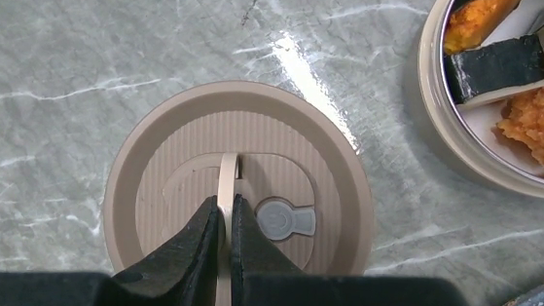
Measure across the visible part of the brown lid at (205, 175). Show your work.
Actual span ~ 10.7 cm
Edges: (110, 173), (365, 179)
Span in pixels = sqrt((365 - 110)**2 + (179 - 173)**2) = 255 px
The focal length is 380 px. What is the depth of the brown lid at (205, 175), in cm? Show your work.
Distance from the camera = focal length * actual span / span in pixels = 380 * 10.7 / 255 = 15.9 cm
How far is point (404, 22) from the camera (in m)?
0.211
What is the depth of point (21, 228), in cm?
25.1
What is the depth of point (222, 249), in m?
0.118
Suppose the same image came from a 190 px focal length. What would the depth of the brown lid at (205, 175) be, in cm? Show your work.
Distance from the camera = focal length * actual span / span in pixels = 190 * 10.7 / 255 = 8.0 cm
